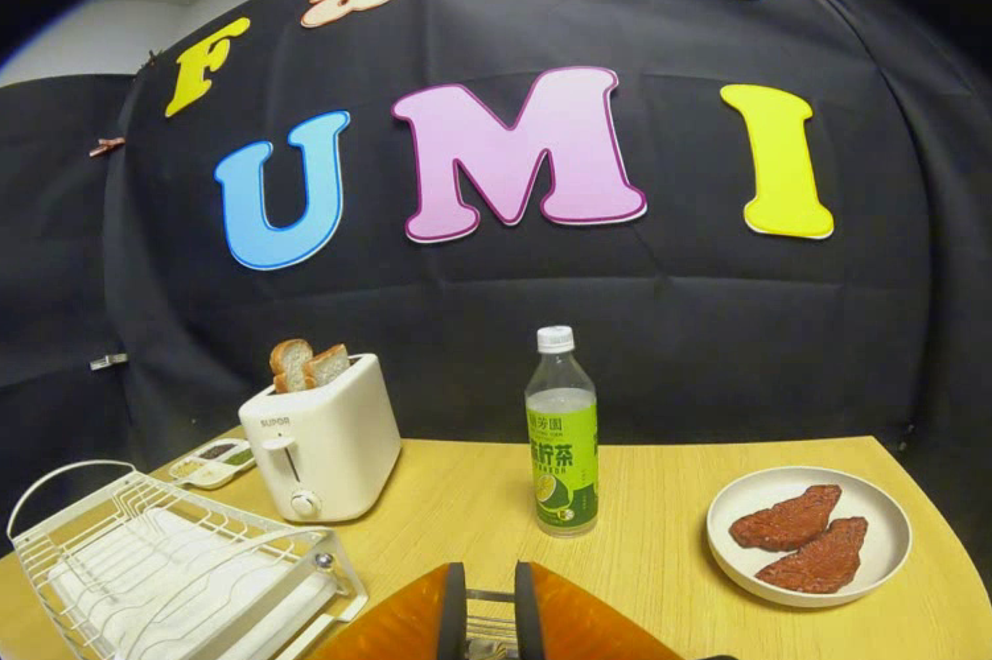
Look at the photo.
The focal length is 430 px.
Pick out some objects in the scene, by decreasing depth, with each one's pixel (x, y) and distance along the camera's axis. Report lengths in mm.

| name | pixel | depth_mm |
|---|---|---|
| blue letter U | [254, 242] | 643 |
| pink letter M | [566, 115] | 475 |
| bread slice | [324, 367] | 470 |
| bread slice | [288, 357] | 463 |
| yellow letter I | [785, 201] | 451 |
| white toaster | [328, 452] | 399 |
| green labeled plastic bottle | [560, 397] | 332 |
| brown steak | [790, 524] | 291 |
| brown steak | [828, 562] | 231 |

